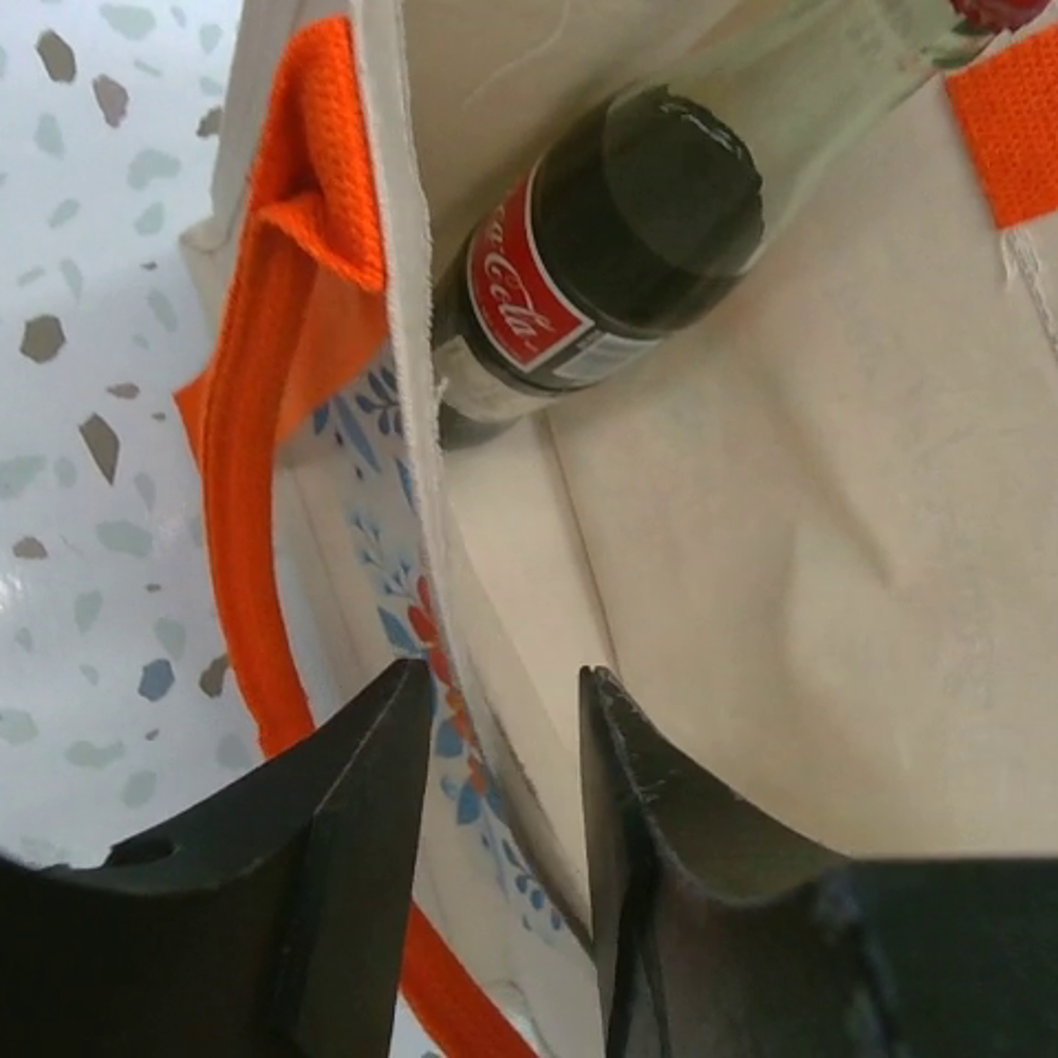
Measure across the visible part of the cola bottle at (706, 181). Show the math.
Real size ≈ 4.9 cm
Endpoints: (624, 90), (763, 244)
Apparent size = √((763 - 624)² + (244 - 90)²) = 207 px
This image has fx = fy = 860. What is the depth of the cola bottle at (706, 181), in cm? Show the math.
Distance from the camera = focal length · real size / apparent size = 860 · 4.9 / 207 = 20.4 cm
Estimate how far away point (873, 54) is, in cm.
14.8
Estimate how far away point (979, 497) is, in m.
0.248
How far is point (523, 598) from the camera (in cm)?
38.8
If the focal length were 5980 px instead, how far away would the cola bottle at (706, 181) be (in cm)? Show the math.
Distance from the camera = focal length · real size / apparent size = 5980 · 4.9 / 207 = 141.6 cm
